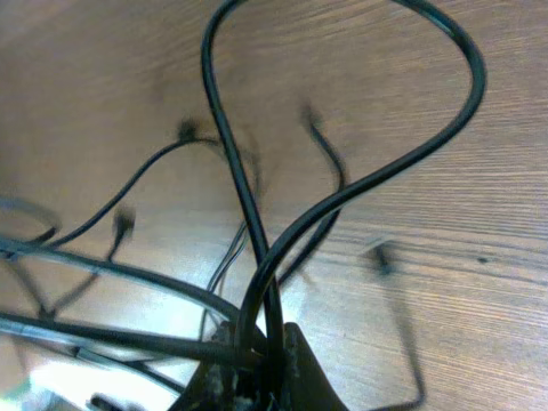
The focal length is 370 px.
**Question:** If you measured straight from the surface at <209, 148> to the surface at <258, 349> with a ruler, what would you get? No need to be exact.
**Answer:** Around 28cm, point to point.

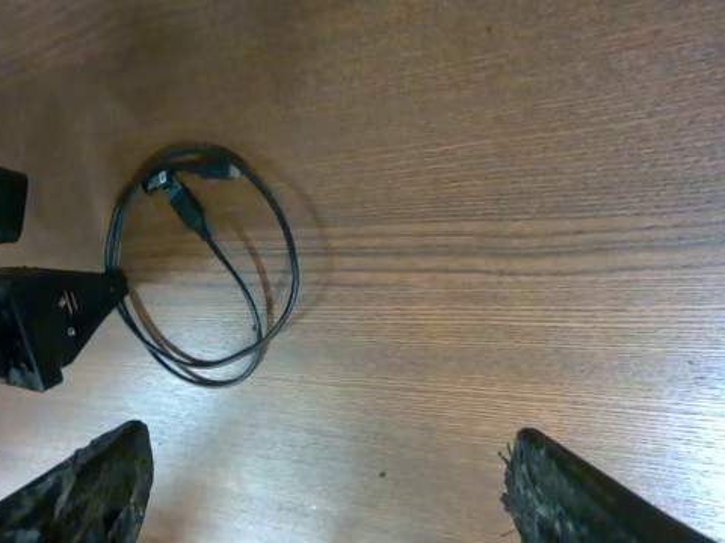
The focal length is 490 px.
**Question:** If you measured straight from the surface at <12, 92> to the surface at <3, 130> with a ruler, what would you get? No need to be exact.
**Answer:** Around 3cm, point to point.

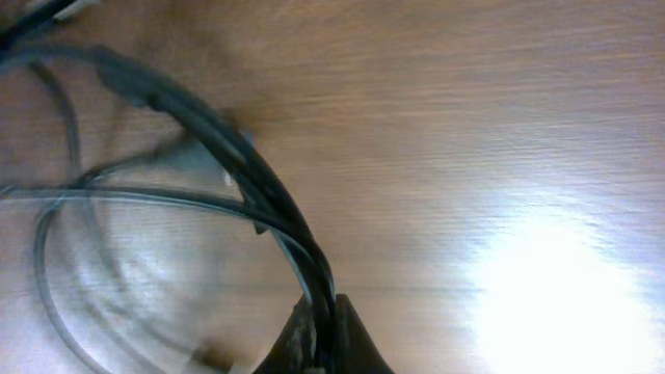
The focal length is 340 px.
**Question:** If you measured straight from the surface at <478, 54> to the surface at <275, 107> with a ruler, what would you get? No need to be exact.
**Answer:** Around 8cm, point to point.

